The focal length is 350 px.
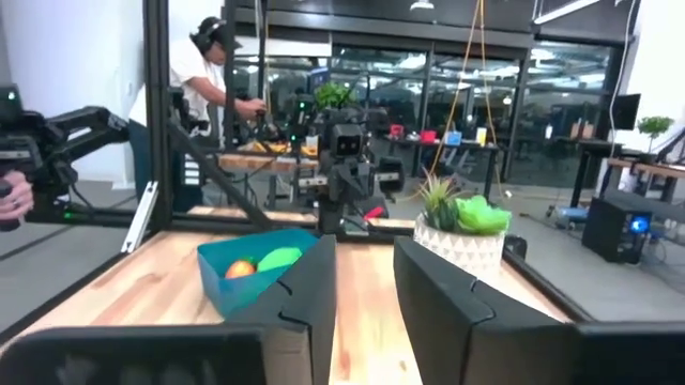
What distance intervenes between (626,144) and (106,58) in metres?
5.201

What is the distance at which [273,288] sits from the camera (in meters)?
0.071

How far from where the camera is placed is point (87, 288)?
50.0 cm

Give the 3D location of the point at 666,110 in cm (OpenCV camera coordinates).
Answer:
(308.0, -75.3, 324.9)

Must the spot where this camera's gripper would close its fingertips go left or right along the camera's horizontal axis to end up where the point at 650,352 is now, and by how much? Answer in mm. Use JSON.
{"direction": "right", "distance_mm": 21}

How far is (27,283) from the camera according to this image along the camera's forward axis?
1.875m

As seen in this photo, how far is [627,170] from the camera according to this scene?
3311mm

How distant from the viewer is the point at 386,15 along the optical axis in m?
4.295

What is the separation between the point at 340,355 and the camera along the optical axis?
0.407 metres

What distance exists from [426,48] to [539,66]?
142.0cm

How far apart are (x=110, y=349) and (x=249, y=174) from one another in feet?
5.787

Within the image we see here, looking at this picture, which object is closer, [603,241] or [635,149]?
[603,241]

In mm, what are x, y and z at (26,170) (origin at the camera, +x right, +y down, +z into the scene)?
(-529, -34, 580)

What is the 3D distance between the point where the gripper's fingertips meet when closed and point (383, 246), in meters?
0.645

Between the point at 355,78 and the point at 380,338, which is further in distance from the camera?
the point at 355,78

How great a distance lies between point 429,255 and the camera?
0.090 m

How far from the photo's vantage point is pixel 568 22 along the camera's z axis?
4083 mm

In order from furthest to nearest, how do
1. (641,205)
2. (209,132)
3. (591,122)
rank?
(591,122)
(641,205)
(209,132)

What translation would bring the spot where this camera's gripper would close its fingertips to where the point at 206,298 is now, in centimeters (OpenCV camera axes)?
(-20.5, 13.8, 39.2)

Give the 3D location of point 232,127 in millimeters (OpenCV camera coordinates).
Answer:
(-605, -354, 1959)

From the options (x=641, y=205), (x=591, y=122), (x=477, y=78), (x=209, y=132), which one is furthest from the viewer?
(x=477, y=78)

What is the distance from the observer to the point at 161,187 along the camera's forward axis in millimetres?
709

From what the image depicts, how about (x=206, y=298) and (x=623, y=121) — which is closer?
(x=206, y=298)

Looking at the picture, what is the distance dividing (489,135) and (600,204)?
1.660 m

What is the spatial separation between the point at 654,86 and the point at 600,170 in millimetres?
1058

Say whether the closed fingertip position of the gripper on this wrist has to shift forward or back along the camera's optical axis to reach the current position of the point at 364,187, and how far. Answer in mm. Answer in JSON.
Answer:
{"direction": "forward", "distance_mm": 444}

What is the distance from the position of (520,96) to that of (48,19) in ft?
17.364
